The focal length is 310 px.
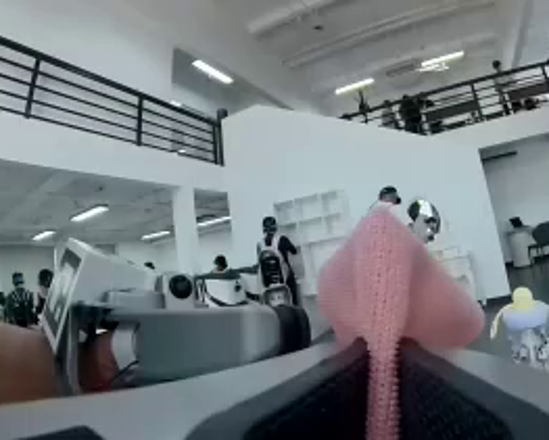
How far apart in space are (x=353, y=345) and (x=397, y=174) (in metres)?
3.96

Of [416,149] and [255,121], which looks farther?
[255,121]

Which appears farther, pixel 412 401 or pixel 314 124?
pixel 314 124

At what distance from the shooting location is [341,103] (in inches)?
235.79

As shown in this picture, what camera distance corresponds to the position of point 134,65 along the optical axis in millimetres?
3636

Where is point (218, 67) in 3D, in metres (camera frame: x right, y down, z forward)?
(-0.978, -2.326, 4.755)

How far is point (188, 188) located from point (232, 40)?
2.47 meters

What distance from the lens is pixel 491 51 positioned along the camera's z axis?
4.29 meters

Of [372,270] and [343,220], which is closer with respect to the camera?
[372,270]

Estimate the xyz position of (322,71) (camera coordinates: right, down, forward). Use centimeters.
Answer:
(83.2, -294.9, 584.8)

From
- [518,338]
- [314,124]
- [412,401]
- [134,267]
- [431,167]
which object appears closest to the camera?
[412,401]

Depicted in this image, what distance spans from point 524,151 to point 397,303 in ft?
17.40

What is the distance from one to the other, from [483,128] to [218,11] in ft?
15.26

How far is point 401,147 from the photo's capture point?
3.73 metres

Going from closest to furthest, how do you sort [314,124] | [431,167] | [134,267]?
[134,267] < [431,167] < [314,124]

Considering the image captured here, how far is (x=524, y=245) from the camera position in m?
3.74

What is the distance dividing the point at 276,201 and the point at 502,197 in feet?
11.20

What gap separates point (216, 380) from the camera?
0.271 feet

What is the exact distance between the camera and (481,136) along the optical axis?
4.04m

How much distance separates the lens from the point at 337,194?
3949 mm

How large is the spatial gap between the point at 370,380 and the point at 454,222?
3910 mm

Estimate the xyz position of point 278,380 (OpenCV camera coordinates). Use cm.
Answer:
(-0.1, 4.2, 8.2)

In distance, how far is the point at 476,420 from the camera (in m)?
0.06
